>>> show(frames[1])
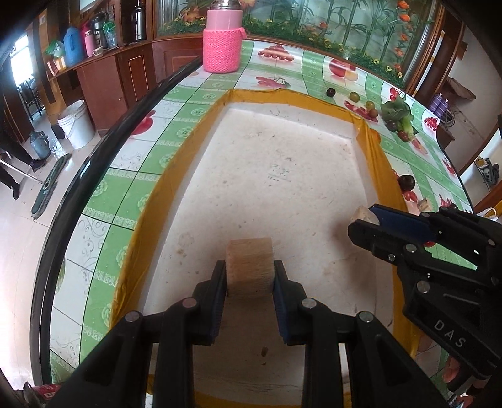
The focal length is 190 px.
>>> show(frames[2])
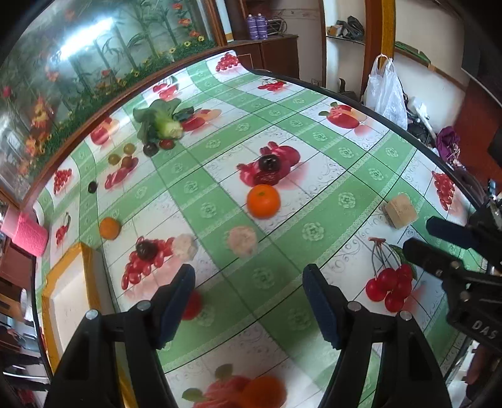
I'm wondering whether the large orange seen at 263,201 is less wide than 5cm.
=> Yes
